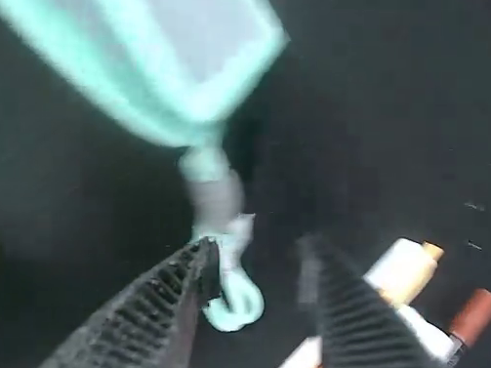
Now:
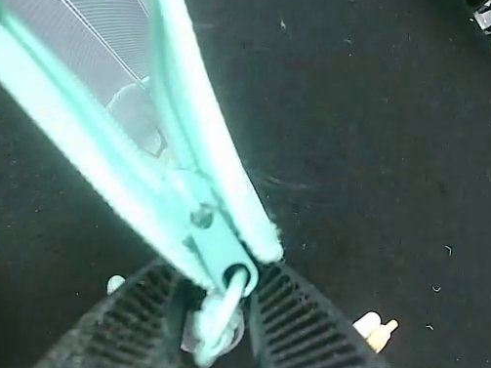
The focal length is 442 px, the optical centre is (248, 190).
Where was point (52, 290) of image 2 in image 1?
[85, 261]
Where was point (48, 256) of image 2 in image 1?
[74, 230]
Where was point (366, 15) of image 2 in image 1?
out of view
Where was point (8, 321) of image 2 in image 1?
[50, 296]
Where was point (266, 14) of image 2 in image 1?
out of view
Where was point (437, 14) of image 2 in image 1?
out of view
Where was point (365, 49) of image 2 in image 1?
out of view
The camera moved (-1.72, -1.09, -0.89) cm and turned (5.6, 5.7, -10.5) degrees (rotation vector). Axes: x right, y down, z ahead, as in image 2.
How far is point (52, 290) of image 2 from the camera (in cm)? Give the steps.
In image 1: (85, 261)
Lens distortion: small
Corrected for the turn = (85, 261) rotated by (-5.6, -5.7, 10.5) degrees = (14, 273)
Shift in x = 14 − 52 = -38 px
Pixels from centre = 14 − 248 = -234 px
Depth = (focal length × move right − pixels from centre × move ahead) ÷ shift = (442 × (-1.72) − (-234) × (-0.89)) ÷ (-38) = (-760.24 − 208.26) ÷ (-38) = -968.5 ÷ (-38) = 25.5 cm
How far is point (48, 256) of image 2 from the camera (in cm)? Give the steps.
In image 1: (74, 230)
Lens distortion: small
Corrected for the turn = (74, 230) rotated by (-5.6, -5.7, 10.5) degrees = (10, 238)
Shift in x = 10 − 48 = -38 px
Pixels from centre = 10 − 248 = -238 px
Depth = (focal length × move right − pixels from centre × move ahead) ÷ shift = (442 × (-1.72) − (-238) × (-0.89)) ÷ (-38) = (-760.24 − 211.82) ÷ (-38) = -972.06 ÷ (-38) = 25.6 cm
